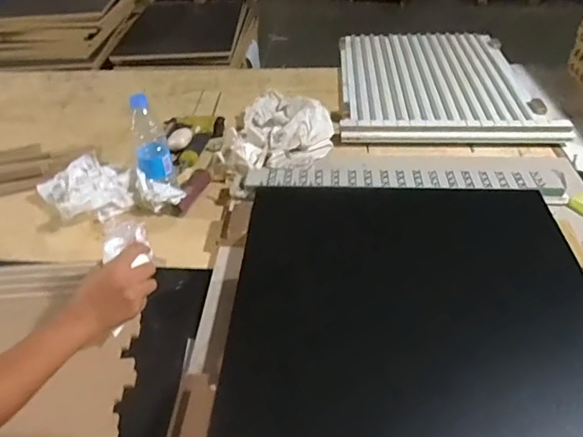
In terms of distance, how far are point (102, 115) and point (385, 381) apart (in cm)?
95.0

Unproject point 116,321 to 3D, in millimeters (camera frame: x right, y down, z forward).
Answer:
(-231, 135, 603)

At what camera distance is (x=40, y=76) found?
1361 mm

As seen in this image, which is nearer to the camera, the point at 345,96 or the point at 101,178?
the point at 101,178

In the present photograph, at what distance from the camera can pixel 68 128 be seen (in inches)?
45.05

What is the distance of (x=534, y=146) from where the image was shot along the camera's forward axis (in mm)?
1006

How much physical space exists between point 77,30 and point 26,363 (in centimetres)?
146.0

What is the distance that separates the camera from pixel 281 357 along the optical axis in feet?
2.632

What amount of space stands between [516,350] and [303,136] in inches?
22.54

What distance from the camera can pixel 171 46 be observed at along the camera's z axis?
184.5cm

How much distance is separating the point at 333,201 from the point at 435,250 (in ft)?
0.634

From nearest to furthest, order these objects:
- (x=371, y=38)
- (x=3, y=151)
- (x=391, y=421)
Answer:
(x=391, y=421)
(x=3, y=151)
(x=371, y=38)

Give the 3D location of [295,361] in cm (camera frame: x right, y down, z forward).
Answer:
(0.8, 24.9, 79.7)

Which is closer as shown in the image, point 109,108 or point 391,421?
point 391,421

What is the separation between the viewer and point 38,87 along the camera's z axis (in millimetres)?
1307

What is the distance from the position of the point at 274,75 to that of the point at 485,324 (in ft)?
3.016

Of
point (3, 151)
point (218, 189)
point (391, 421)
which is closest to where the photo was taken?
point (391, 421)

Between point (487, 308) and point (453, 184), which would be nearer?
point (487, 308)

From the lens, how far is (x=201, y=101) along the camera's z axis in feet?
4.016

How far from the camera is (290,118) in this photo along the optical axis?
1.030 meters

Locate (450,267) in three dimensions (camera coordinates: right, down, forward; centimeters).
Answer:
(24.2, 7.4, 69.7)

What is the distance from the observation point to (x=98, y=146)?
1.103 meters

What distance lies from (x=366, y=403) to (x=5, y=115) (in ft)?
3.628
